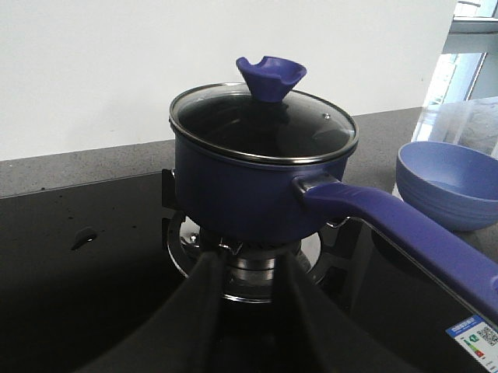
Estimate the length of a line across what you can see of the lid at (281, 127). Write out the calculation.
Physical size ≈ 16.0 cm
Opposite edges: (170, 111), (357, 138)
Apparent size = √((357 - 170)² + (138 - 111)²) = 189 px
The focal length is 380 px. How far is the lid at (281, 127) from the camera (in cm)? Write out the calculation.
Depth = focal length · physical size / apparent size = 380 · 16.0 / 189 = 32.2 cm
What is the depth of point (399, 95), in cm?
81.9
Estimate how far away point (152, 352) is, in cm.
6.6
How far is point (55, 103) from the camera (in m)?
0.50
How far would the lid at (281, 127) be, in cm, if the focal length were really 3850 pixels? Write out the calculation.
Depth = focal length · physical size / apparent size = 3850 · 16.0 / 189 = 325.9 cm
